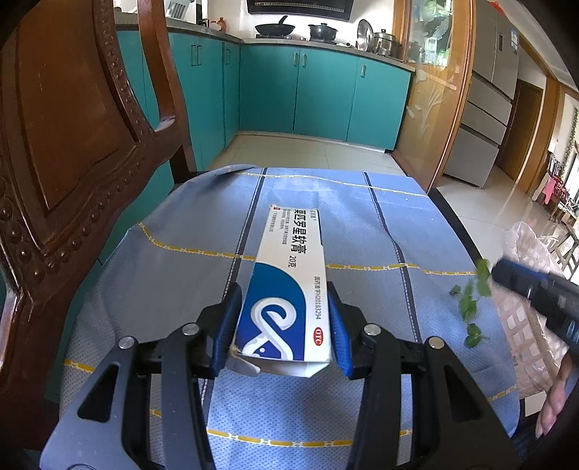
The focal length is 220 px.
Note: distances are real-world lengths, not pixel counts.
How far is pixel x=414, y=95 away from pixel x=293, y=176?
approx. 1587 mm
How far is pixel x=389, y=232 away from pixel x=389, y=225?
approx. 13 mm
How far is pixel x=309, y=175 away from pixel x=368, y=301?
approx. 207 mm
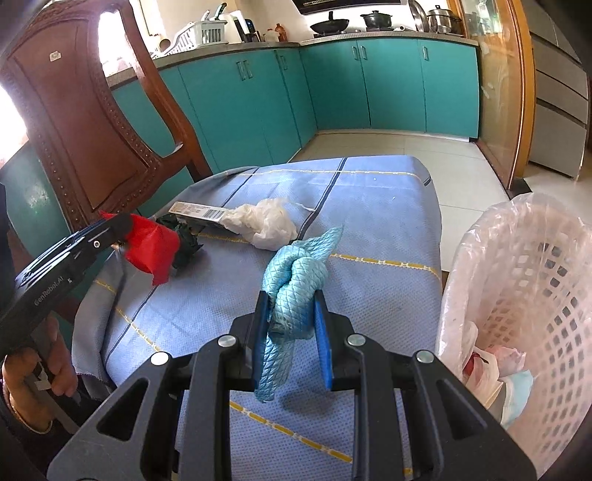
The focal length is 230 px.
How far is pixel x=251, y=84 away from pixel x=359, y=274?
approx. 1079 mm
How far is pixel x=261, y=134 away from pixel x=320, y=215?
approx. 945 mm
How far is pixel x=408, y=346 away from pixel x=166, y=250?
approx. 192 mm
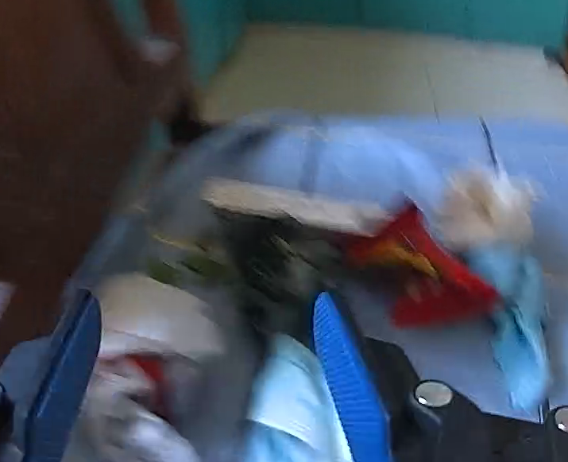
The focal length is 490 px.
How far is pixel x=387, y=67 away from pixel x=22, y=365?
approx. 1617 mm
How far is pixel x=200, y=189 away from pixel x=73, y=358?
approx. 292 mm
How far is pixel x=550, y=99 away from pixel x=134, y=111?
approx. 1553 mm
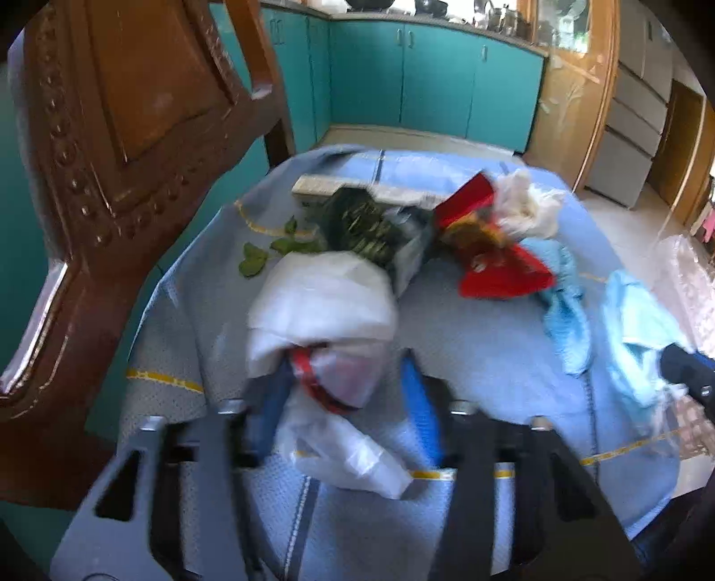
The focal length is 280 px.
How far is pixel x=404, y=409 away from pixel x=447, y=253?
approx. 119 mm
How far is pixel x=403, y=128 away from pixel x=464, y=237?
approx. 1630 mm
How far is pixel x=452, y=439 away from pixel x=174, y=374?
approx. 125 mm
